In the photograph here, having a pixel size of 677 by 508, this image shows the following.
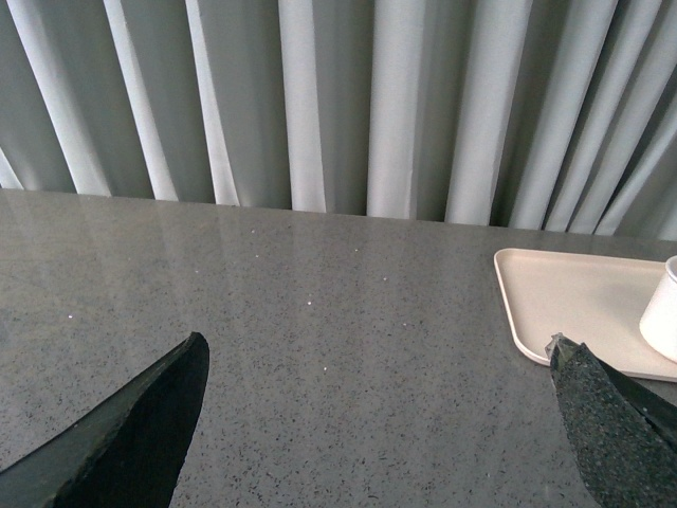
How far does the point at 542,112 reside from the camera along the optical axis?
58.8 centimetres

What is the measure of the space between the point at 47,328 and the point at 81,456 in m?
0.49

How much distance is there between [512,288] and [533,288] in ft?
0.09

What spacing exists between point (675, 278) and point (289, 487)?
0.41 metres

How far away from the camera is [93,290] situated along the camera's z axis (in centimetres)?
52.3

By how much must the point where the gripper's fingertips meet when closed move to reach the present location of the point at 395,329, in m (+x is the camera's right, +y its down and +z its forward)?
(0.054, 0.055, 0.364)

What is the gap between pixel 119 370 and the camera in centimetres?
40.9

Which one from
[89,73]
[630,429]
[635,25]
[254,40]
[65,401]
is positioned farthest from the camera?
[89,73]

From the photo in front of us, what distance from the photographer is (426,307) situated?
50.0 centimetres

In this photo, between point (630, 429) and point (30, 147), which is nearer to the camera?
point (630, 429)

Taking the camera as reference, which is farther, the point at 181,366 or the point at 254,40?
the point at 254,40

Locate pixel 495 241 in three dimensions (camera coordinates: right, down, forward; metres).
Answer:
(0.241, -0.028, 0.643)

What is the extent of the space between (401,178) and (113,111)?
0.49m

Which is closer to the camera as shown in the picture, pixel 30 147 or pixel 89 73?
pixel 89 73

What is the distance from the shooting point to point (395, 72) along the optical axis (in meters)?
0.57

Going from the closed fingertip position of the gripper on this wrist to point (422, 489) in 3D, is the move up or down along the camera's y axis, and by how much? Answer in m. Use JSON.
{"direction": "down", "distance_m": 0.150}

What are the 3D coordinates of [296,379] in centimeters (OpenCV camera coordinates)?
(-3.9, 11.3, 40.2)

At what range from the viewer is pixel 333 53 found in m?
0.58

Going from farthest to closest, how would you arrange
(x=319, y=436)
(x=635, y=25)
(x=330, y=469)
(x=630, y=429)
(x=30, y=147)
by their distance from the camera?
(x=30, y=147) > (x=635, y=25) > (x=319, y=436) > (x=330, y=469) > (x=630, y=429)

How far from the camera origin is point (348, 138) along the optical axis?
2.182 feet

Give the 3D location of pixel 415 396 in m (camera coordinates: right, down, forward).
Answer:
(0.071, 0.125, 0.387)

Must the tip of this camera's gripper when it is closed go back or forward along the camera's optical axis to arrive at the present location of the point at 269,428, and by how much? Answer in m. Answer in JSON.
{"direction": "forward", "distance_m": 0.255}

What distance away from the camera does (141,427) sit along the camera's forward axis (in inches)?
2.81

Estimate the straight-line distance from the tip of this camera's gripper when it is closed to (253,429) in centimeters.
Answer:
29.2

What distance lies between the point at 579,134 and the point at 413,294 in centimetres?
33.8

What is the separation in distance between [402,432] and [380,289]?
207 mm

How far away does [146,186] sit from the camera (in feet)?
2.54
